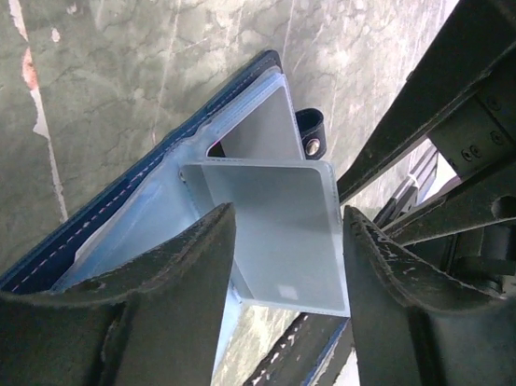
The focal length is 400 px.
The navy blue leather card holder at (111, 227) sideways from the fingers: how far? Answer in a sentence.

Lining my fingers up with the navy blue leather card holder at (111, 227) takes a sideways move of 2.3 in to the left.

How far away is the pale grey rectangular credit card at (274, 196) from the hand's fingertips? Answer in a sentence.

The straight-line distance between the gripper tips and the pale grey rectangular credit card at (274, 196) is 0.3 in.

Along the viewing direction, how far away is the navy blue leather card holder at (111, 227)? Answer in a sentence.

The navy blue leather card holder at (111, 227) appears at a camera distance of 5.2 in.

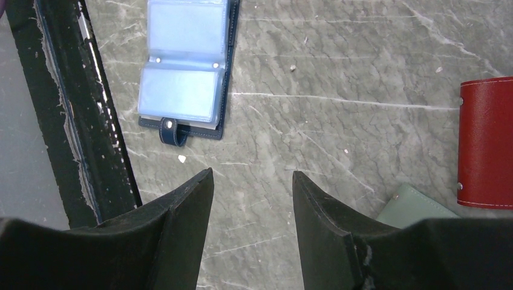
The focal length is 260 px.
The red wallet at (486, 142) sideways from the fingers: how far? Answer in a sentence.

Lining my fingers up with the red wallet at (486, 142) takes a sideways move of 7.3 in to the right.

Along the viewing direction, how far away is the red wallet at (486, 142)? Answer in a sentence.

The red wallet at (486, 142) appears at a camera distance of 8.2 in.

